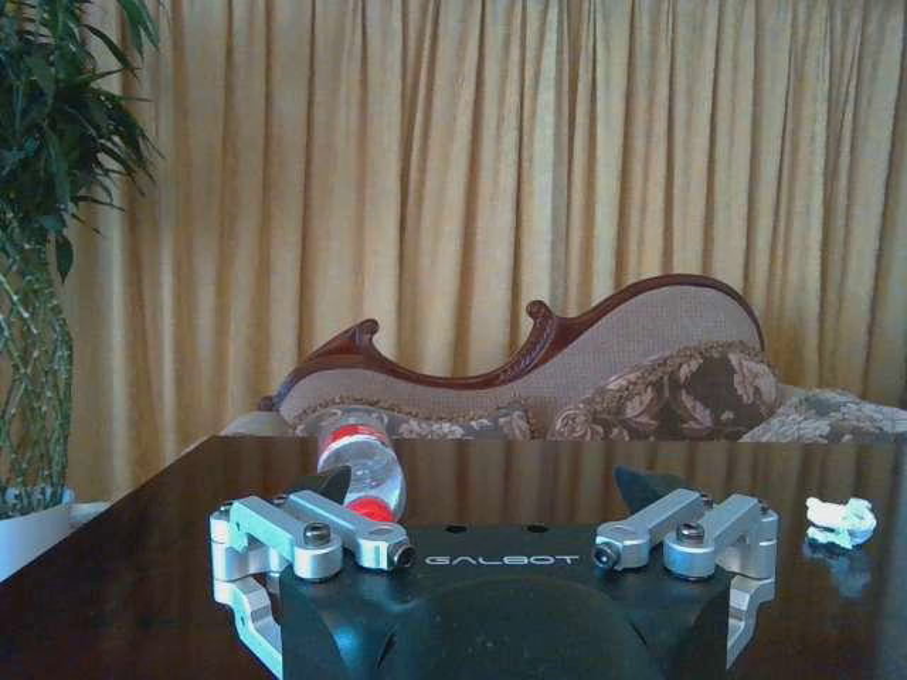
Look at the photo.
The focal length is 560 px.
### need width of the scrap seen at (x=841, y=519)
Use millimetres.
Roughly 33 mm.

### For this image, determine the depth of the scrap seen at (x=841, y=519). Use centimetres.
I'd estimate 40.2 cm.

